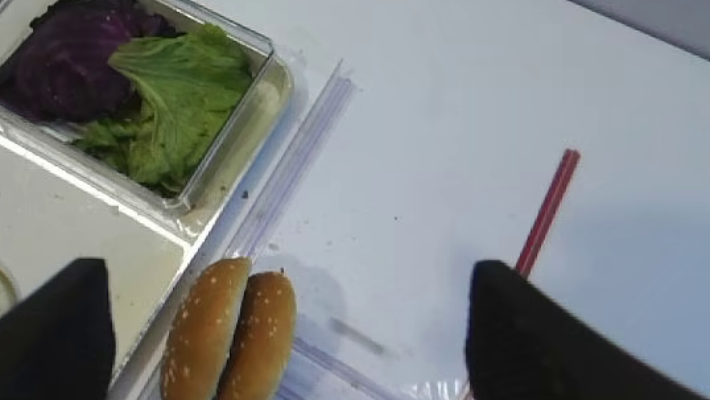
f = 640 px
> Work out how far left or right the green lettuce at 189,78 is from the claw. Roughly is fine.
3in left
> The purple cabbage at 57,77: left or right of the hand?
Left
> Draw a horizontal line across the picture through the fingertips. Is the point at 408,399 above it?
No
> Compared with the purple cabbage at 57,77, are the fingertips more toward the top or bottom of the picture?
Bottom
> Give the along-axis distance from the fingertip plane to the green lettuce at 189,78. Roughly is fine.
Around 14in
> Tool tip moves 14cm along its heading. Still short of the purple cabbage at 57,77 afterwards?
Yes
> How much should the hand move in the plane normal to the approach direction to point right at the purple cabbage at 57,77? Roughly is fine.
6in left; 2in down
